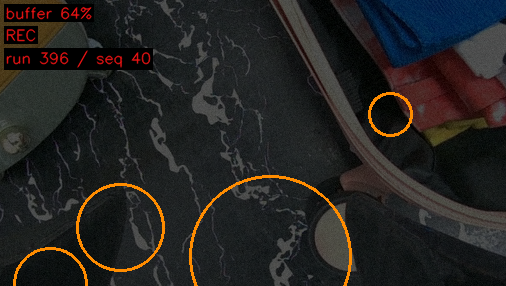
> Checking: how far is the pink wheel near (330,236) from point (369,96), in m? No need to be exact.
Straight line: 0.09 m.
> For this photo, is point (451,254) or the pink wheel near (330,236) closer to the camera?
Point (451,254), by the look of it.
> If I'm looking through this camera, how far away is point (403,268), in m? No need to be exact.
That's 0.10 m.
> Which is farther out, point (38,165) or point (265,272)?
That would be point (38,165).
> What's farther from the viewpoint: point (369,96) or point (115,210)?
Point (369,96), I'd say.
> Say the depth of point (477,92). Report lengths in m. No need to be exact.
Roughly 0.18 m.
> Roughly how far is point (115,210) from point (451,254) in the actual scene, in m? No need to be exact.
About 0.11 m apart.
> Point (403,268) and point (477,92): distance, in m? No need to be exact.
Approximately 0.12 m.
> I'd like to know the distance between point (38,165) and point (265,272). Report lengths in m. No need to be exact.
The distance is about 0.24 m.
